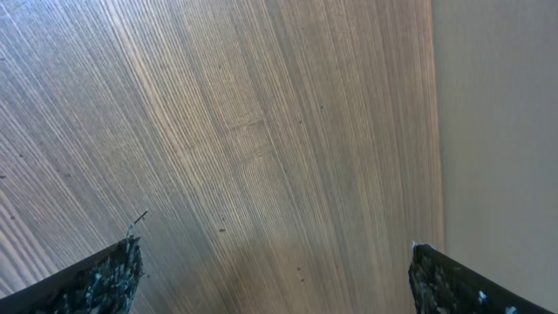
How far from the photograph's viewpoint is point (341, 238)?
400 mm

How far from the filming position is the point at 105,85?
22.9cm

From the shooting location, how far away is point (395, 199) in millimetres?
438

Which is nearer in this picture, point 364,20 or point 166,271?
point 166,271

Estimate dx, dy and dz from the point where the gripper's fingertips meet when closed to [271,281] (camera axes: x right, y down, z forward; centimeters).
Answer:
(-0.9, 12.2, 26.1)

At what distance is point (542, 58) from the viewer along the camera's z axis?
0.311 m

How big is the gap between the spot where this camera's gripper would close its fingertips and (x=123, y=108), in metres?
0.209

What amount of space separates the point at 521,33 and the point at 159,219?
441mm

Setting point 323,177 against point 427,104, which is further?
point 427,104

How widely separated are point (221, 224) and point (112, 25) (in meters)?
0.208

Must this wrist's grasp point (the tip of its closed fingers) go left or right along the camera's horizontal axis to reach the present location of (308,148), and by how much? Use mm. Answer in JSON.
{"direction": "right", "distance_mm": 35}

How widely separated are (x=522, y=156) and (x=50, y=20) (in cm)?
52.3

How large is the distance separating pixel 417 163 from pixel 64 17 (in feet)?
1.502

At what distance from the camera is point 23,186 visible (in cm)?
21.8

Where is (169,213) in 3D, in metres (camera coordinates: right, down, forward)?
(-0.108, 0.054, 0.277)

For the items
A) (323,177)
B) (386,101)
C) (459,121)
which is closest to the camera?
(323,177)

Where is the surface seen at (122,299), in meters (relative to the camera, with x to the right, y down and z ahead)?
(-0.048, 0.043, 0.085)

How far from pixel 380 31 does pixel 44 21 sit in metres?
0.337

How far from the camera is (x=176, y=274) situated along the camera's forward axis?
294 mm

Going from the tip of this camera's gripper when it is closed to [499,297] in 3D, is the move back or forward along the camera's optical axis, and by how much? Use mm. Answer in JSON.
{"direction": "back", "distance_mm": 34}

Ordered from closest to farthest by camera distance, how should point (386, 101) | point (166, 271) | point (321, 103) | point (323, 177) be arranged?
point (166, 271), point (321, 103), point (323, 177), point (386, 101)

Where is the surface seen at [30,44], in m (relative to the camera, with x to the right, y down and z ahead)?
(-0.180, -0.082, 0.202)

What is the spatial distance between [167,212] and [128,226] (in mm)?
36

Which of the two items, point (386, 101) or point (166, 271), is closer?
point (166, 271)

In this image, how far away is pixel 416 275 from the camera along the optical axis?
0.094 m

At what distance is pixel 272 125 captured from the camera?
309mm

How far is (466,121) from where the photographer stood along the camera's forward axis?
412 mm
